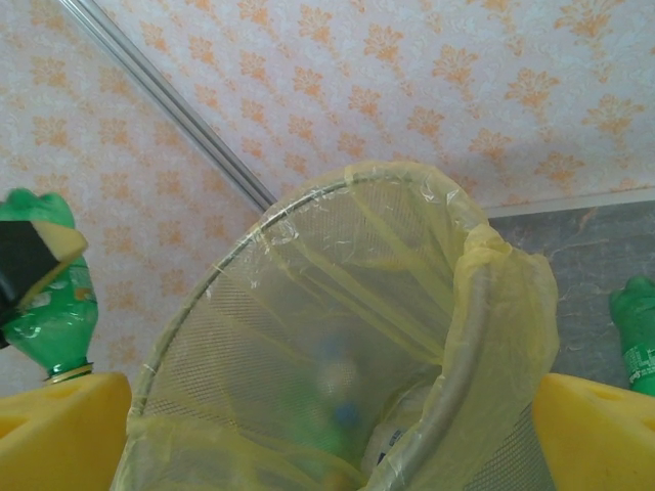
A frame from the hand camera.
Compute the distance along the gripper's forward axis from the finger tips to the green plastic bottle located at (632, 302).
227 mm

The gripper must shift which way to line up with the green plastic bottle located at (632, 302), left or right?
right

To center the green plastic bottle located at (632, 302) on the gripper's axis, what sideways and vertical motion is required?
270 mm to the right, then 131 mm down

